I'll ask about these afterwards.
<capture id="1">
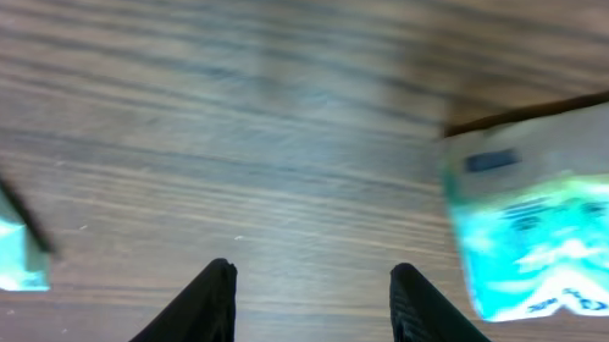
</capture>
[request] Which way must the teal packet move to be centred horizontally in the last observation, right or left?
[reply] Left.
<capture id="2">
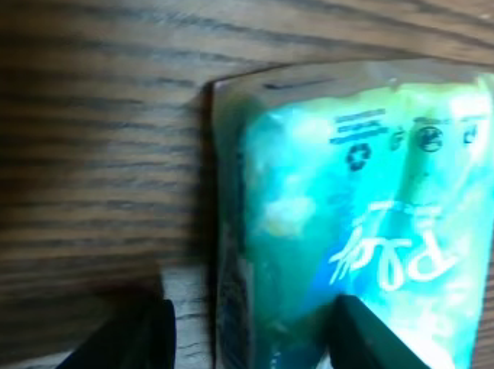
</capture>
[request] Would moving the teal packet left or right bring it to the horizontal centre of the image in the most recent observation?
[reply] Left.
